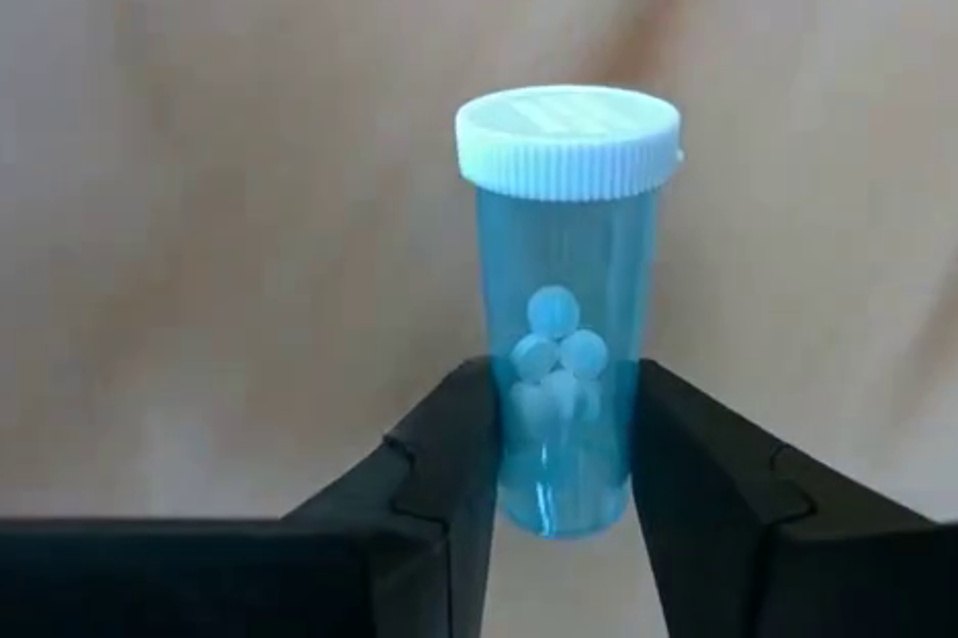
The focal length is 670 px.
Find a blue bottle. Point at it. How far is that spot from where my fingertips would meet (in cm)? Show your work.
Where the fingertips would meet: pixel (573, 391), depth ≈ 11.0 cm
Blue bottle: pixel (570, 148), depth ≈ 7.4 cm
Ahead = object depth - fingertip depth = 7.4 - 11.0 = -3.6 cm
Right of the fingertips ≈ -0.4 cm
Down from the fingertips ≈ -3.3 cm
Total distance = √(ahead² + right² + down²) = √((-3.6)² + (-0.4)² + (-3.3)²) = 4.9 cm
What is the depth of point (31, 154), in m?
0.092
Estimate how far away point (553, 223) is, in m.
0.081
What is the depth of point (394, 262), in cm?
11.3
